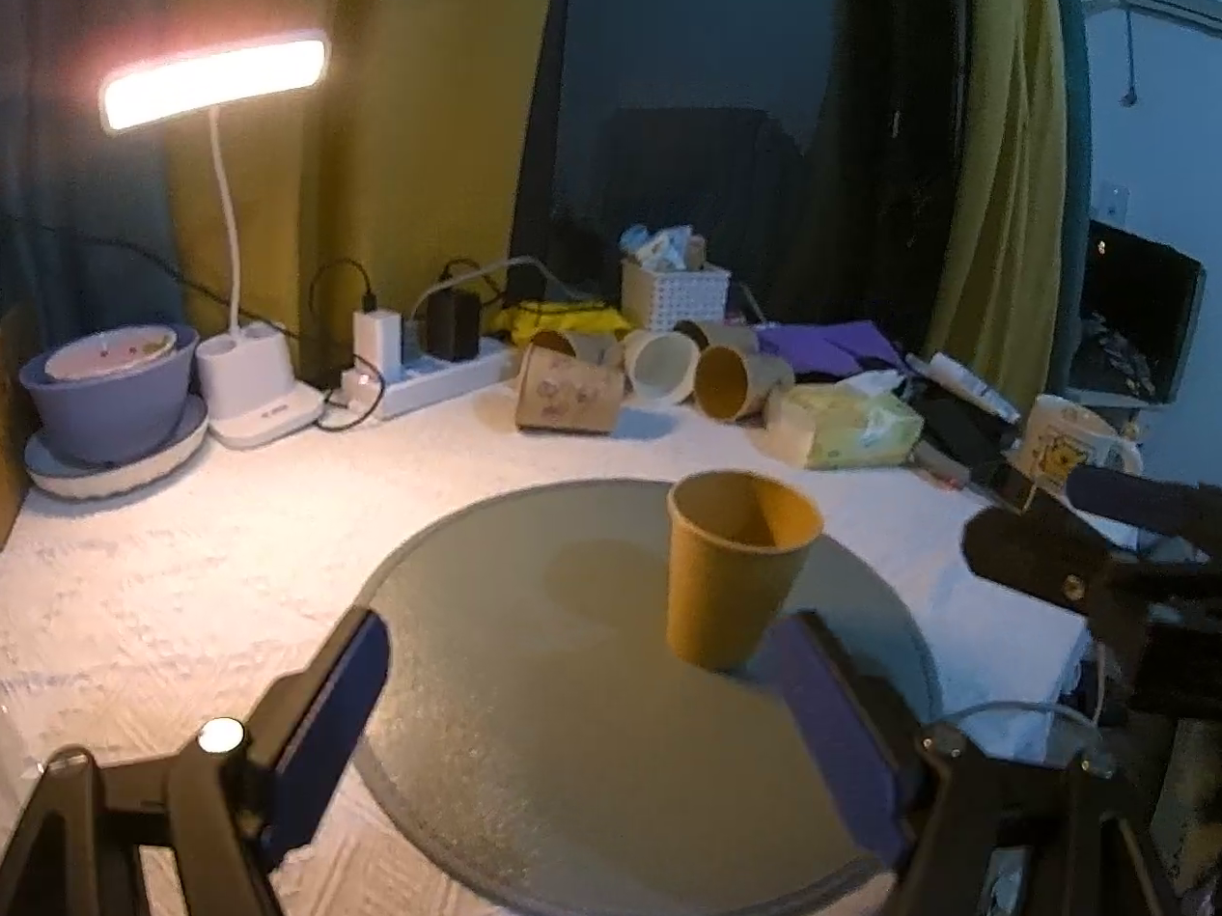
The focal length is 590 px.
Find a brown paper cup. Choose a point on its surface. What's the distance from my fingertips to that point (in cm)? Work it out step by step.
Where the fingertips would meet: pixel (575, 618), depth: about 13.1 cm
Brown paper cup: pixel (572, 396), depth: about 47.2 cm
Forward = object depth - fingertip depth = 47.2 - 13.1 = 34.1 cm
Right of the fingertips: about -0.3 cm
Down from the fingertips: about -9.0 cm
Straight-line distance = sqrt(forward^2 + right^2 + down^2) = sqrt(34.1^2 + (-0.3)^2 + (-9.0)^2) = 35.3 cm
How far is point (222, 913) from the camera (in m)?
0.041
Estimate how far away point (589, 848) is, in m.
0.183
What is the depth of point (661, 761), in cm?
22.0
